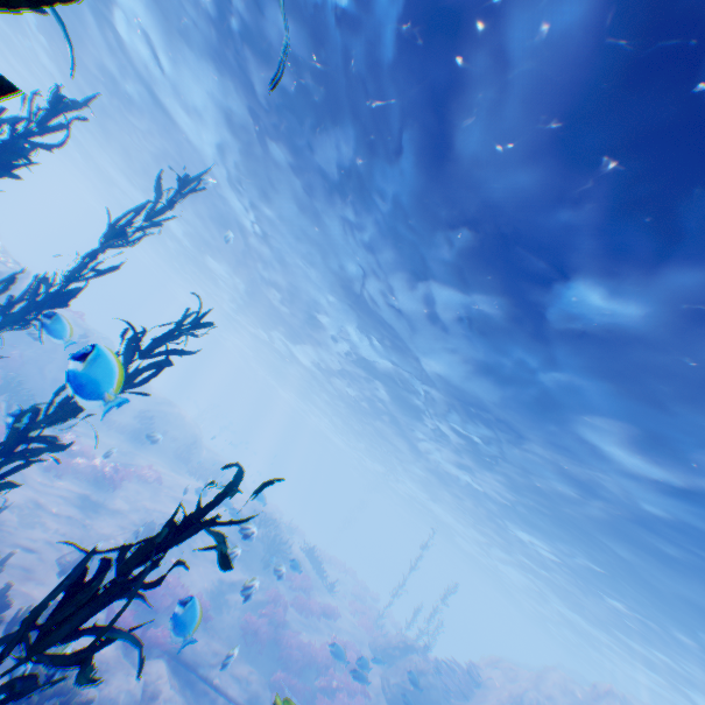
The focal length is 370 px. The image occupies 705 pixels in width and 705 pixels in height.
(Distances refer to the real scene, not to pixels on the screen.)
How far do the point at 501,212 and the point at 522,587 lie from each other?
4307 cm

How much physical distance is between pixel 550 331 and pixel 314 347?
19653 mm

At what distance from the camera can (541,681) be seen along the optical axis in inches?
762

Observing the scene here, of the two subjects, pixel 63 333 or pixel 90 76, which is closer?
pixel 63 333

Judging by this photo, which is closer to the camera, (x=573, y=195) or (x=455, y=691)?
(x=573, y=195)

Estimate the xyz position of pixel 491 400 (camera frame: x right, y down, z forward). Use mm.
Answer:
(5250, 1789, 14136)

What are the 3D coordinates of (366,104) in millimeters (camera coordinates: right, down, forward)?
(313, -5543, 8211)

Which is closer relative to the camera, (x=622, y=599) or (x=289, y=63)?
(x=289, y=63)

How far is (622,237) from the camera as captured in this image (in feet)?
21.2

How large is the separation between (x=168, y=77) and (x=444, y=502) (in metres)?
35.7

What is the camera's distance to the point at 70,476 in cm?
1477

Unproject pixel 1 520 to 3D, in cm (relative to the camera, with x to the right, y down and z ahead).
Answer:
(-951, 453, 1021)

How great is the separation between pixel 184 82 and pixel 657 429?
1805 centimetres

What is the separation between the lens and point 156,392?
26.9m

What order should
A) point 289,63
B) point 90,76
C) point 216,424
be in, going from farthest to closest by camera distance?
point 216,424, point 90,76, point 289,63

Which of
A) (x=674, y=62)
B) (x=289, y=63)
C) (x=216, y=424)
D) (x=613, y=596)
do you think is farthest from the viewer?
(x=216, y=424)

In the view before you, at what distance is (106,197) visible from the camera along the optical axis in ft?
151

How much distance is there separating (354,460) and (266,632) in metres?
49.3

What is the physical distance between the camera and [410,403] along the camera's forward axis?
21082mm

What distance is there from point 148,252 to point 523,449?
194ft

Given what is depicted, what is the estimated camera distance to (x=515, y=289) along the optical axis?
30.0 ft

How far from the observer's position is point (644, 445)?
9963 mm

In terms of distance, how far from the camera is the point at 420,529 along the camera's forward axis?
7004cm
